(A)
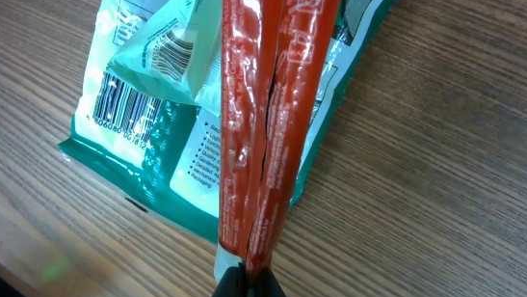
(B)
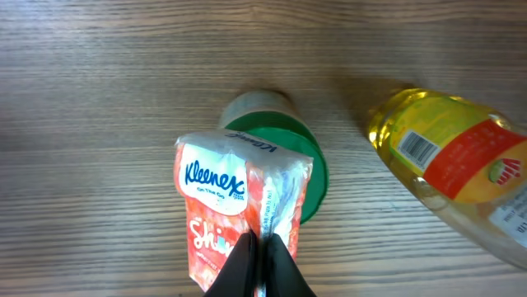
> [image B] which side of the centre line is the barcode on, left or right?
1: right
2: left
1
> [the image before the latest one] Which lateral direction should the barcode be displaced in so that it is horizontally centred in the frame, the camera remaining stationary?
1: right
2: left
1
